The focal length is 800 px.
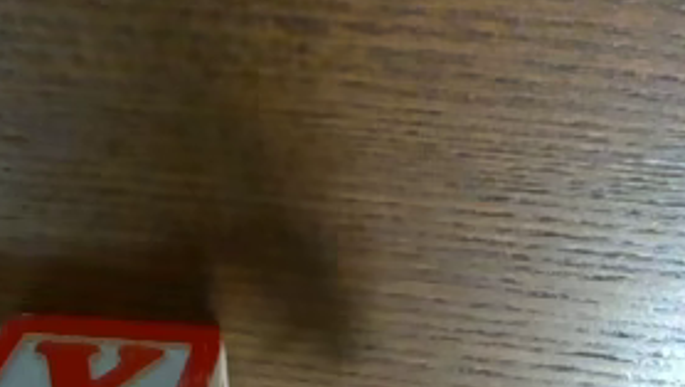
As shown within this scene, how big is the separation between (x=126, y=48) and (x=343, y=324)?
44 millimetres

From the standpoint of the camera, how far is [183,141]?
0.096m

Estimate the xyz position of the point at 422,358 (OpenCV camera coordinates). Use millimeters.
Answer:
(11, 22, 107)

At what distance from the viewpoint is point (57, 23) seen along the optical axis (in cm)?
9.1

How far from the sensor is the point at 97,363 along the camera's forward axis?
0.100 meters

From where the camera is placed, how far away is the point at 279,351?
0.108 meters

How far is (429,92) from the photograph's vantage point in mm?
91

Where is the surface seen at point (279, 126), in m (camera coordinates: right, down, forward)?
(-0.007, -0.008, 0.094)

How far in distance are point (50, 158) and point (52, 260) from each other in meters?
0.015

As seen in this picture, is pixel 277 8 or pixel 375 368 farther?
pixel 375 368

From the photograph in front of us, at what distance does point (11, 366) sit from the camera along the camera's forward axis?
0.099 metres

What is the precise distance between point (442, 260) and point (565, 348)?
21mm

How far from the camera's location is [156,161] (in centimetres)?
9.7

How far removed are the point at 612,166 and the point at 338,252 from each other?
0.034m

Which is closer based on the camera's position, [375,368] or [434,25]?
[434,25]

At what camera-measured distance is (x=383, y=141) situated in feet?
0.307

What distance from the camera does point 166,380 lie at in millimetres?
97

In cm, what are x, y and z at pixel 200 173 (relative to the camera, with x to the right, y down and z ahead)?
(-1.7, -0.2, 9.7)

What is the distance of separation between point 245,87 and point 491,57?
0.092 feet

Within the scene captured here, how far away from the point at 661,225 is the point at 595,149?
0.013 m
